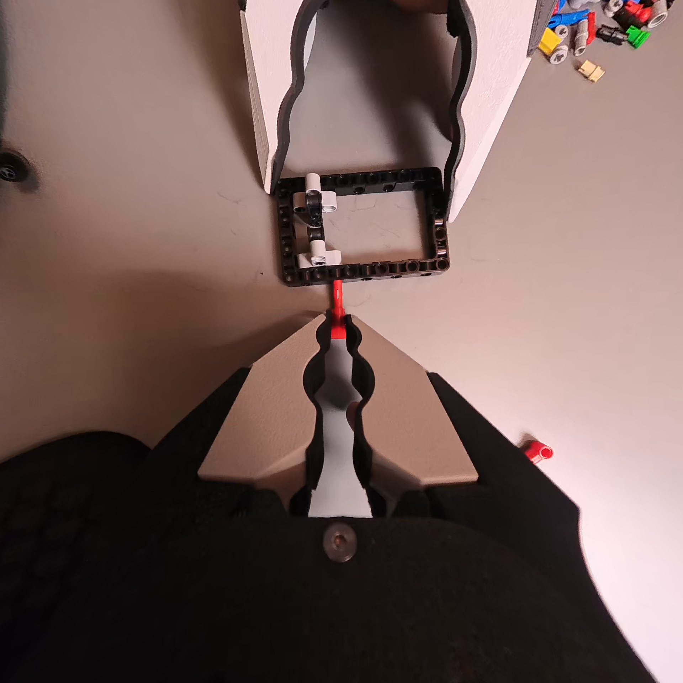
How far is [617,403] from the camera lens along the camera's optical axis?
0.159 metres

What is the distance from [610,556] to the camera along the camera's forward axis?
0.157m

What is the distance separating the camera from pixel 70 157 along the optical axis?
15.7 cm

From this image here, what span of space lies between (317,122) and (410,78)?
0.192ft

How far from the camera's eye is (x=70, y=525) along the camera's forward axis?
133 mm

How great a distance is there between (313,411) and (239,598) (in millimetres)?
42

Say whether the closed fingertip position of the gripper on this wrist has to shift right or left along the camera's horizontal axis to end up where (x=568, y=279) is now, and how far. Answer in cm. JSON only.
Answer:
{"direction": "right", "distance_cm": 12.7}

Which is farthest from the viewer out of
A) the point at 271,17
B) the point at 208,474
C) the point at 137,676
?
the point at 271,17

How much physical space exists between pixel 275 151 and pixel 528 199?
139 millimetres

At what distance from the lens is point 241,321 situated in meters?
0.157

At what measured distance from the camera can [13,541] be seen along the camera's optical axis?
13.2cm

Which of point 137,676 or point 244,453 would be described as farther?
point 244,453

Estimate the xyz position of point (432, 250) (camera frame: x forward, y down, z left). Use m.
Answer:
(0.156, -0.050, -0.050)

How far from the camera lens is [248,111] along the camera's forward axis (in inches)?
6.29

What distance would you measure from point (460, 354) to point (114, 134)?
0.226 meters

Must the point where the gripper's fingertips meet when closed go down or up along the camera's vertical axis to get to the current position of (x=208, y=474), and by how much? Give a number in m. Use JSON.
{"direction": "down", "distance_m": 0.044}

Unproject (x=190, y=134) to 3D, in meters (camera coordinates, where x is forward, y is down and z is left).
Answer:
(0.159, -0.114, 0.084)

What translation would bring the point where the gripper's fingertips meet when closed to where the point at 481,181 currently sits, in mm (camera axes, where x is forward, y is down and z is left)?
(8, -75, -78)

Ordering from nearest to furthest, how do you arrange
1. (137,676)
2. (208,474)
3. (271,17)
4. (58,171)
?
(137,676) < (208,474) < (271,17) < (58,171)

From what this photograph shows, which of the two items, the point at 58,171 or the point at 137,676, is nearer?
the point at 137,676

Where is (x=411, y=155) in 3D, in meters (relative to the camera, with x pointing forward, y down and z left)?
(0.161, -0.104, -0.039)

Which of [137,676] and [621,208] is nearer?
[137,676]

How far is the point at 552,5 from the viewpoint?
97 millimetres

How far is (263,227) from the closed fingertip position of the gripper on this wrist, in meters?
0.065

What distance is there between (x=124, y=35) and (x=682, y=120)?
0.318 meters

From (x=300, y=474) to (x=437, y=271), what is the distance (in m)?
0.123

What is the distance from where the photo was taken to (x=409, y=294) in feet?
0.522
